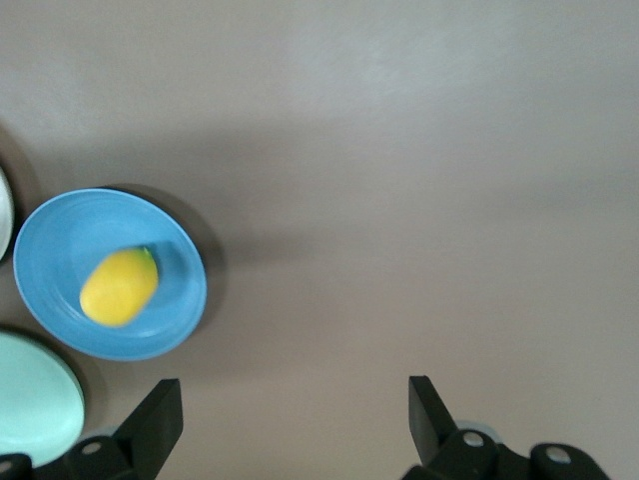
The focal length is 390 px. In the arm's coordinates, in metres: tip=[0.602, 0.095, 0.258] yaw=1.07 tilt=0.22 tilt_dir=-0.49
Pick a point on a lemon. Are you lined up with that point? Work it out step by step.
Lemon: at (120, 287)
Where the gripper would land: (308, 214)
Error right in the picture ≈ -0.187 m
Error up in the picture ≈ -0.054 m
Picture right, in the arm's axes = (cos(yaw), sin(yaw)) = (cos(1.07), sin(1.07)) = (0.480, 0.877)
Picture up, in the arm's axes = (-sin(yaw), cos(yaw)) = (-0.877, 0.480)
Move = error right × picture right + error up × picture up = -0.187 × (0.480, 0.877) + (-0.054) × (-0.877, 0.480) = (-0.042, -0.190) m
Goal = tip + move = (0.602, 0.095) + (-0.042, -0.190) = (0.560, -0.095) m
Distance to move = √((-0.042)² + (-0.190)²) = 0.195 m
Lined up (within 0.02 m)? 0.195 ≥ 0.02, so no
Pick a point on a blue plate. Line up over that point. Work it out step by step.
Blue plate: at (60, 230)
Where the gripper would land: (308, 214)
Error right in the picture ≈ -0.266 m
Error up in the picture ≈ -0.009 m
Picture right, in the arm's axes = (cos(yaw), sin(yaw)) = (cos(1.07), sin(1.07)) = (0.480, 0.877)
Picture up, in the arm's axes = (-sin(yaw), cos(yaw)) = (-0.877, 0.480)
Move = error right × picture right + error up × picture up = -0.266 × (0.480, 0.877) + (-0.009) × (-0.877, 0.480) = (-0.120, -0.238) m
Goal = tip + move = (0.602, 0.095) + (-0.120, -0.238) = (0.482, -0.143) m
Distance to move = √((-0.120)² + (-0.238)²) = 0.267 m
Already lined up (within 0.02 m)? 0.267 ≥ 0.02, so no
